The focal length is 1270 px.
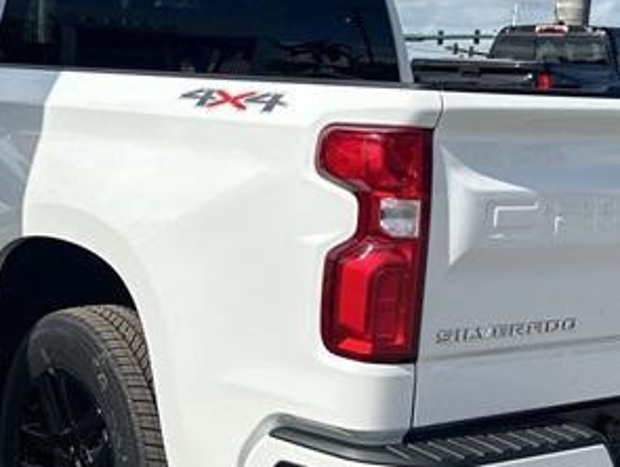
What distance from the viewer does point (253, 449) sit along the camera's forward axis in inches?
111

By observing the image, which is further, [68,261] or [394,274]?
[68,261]

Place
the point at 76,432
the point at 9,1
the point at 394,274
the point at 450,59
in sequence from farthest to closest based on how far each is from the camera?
the point at 450,59 → the point at 9,1 → the point at 76,432 → the point at 394,274

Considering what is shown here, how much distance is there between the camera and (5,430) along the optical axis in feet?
12.3

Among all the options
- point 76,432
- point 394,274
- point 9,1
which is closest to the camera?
point 394,274

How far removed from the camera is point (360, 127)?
2.63 metres

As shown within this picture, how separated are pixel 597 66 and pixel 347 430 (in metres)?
14.6

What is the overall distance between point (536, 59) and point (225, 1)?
12808 mm

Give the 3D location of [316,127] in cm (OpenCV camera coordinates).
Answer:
(1, -22, 267)

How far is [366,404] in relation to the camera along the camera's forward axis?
2.65m

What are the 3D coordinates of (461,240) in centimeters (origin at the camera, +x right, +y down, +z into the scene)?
(32, 2, 269)

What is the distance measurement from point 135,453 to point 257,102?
3.12 ft

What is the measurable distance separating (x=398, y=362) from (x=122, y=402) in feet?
2.80

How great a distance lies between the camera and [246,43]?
4.76 meters

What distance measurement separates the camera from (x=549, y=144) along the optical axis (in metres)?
2.82

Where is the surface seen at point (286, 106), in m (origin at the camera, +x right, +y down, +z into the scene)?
(-0.05, -0.27, 2.76)

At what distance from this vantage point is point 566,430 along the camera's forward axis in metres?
2.90

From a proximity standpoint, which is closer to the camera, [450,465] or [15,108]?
[450,465]

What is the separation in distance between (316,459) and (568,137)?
0.91 metres

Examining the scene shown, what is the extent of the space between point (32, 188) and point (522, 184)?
1465 mm

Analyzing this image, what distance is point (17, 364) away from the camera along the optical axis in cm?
366

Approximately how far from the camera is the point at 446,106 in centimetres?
264
